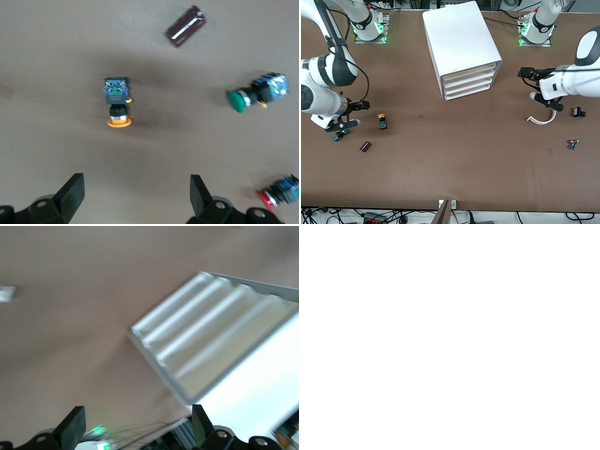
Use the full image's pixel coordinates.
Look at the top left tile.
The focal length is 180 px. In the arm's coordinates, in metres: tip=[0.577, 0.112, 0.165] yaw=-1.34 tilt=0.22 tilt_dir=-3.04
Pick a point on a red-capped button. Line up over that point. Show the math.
Red-capped button: pixel (281, 191)
Going straight down, the gripper lands at: (145, 115)
Offset right in the picture ≈ 0.258 m
Offset up in the picture ≈ -0.152 m
Picture right, in the arm's axes = (cos(yaw), sin(yaw)) = (cos(-1.34), sin(-1.34)) = (0.229, -0.973)
Picture up, in the arm's axes = (-sin(yaw), cos(yaw)) = (0.973, 0.229)
Move = offset right × picture right + offset up × picture up = 0.258 × (0.229, -0.973) + (-0.152) × (0.973, 0.229) = (-0.089, -0.286) m
New position = tip + move = (0.577, 0.112) + (-0.089, -0.286) = (0.488, -0.174) m
Length of the move = √((-0.089)² + (-0.286)²) = 0.300 m
Lined up already (within 0.02 m)? 0.300 ≥ 0.02, so no
